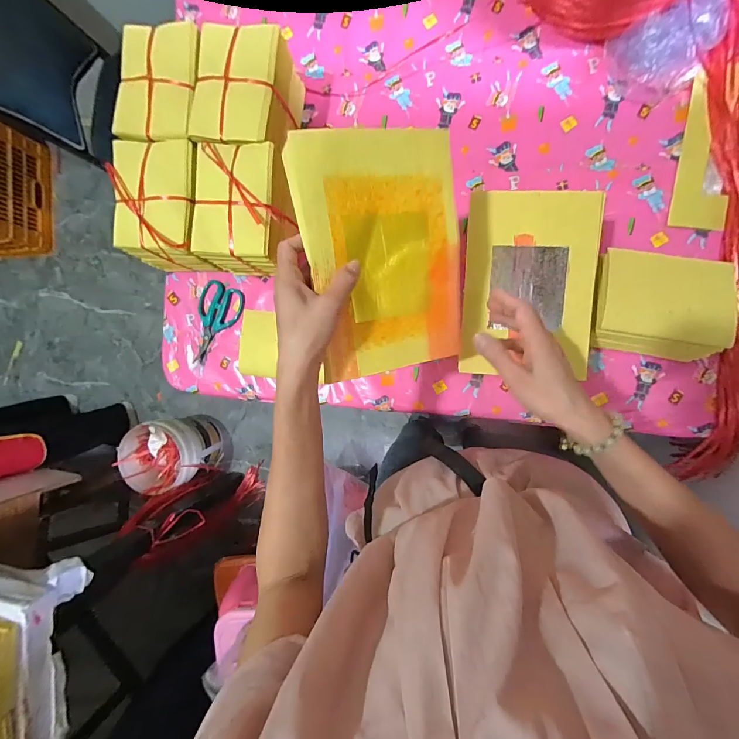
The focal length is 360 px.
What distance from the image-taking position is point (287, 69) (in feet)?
1.802

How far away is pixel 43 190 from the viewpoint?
55.23 inches

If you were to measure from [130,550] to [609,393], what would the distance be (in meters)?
1.572

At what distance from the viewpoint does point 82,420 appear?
1.504 meters

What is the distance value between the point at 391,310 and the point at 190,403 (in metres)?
1.332

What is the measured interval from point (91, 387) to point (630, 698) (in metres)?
1.875

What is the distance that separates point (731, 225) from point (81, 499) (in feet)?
6.614

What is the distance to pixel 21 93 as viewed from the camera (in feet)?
2.782

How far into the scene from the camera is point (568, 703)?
0.171m

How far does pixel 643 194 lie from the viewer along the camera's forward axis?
55.5 centimetres

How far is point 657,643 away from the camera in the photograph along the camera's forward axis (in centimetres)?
17.9

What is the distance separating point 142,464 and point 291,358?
49.20 inches

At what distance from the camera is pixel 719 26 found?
1.648 feet

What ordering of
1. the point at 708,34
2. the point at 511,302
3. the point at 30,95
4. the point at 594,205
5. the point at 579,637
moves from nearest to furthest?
1. the point at 579,637
2. the point at 511,302
3. the point at 594,205
4. the point at 708,34
5. the point at 30,95

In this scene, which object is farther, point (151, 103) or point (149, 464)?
point (149, 464)

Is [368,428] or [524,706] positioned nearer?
[524,706]

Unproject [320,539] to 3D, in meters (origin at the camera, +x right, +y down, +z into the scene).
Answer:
(-0.051, 0.173, 0.372)

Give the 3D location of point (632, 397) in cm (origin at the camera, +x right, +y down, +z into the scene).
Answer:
(40.8, 4.4, 56.5)

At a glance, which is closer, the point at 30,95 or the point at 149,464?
the point at 30,95

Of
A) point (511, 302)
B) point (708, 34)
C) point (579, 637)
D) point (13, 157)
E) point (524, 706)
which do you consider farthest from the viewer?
point (13, 157)

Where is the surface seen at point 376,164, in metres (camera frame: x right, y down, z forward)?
(0.006, -0.196, 0.349)

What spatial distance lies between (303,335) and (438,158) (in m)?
0.224

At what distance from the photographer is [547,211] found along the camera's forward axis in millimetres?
453
